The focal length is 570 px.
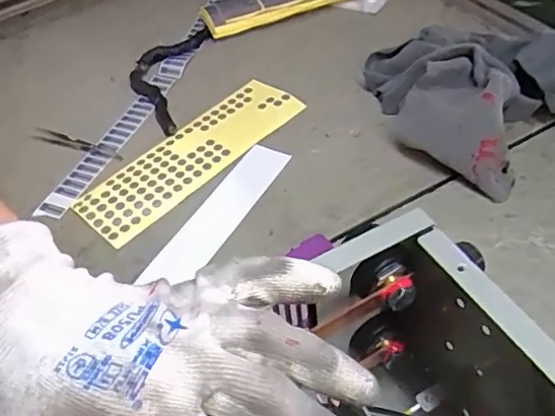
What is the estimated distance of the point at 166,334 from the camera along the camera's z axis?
21.7 centimetres

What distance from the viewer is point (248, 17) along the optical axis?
28.75 inches

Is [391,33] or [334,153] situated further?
[391,33]

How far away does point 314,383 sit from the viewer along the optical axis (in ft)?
0.745

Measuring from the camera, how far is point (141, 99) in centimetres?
65.4

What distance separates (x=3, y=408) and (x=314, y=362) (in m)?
0.118

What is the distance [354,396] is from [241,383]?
4.8 cm

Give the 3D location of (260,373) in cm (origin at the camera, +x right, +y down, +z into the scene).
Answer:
(-0.7, 6.3, 21.7)

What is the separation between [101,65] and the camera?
27.38 inches

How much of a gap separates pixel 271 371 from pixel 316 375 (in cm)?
2.0

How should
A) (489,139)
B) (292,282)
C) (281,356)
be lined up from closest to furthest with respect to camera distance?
(281,356) → (292,282) → (489,139)

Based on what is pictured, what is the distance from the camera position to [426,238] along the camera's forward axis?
1.000ft

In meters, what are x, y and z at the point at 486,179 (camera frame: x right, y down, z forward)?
(0.188, -0.026, 0.513)

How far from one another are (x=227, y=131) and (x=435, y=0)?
0.361 metres

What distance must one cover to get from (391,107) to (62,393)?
19.05 inches

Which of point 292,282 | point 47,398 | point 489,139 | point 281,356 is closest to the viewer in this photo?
point 47,398

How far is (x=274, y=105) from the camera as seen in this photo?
62.4 centimetres

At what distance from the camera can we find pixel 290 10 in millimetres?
748

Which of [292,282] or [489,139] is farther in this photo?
[489,139]

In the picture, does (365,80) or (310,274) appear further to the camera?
(365,80)

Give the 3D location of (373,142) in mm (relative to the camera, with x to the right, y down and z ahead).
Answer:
(98, -67, 577)

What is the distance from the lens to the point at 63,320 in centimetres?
21.7

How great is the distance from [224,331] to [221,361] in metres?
0.014
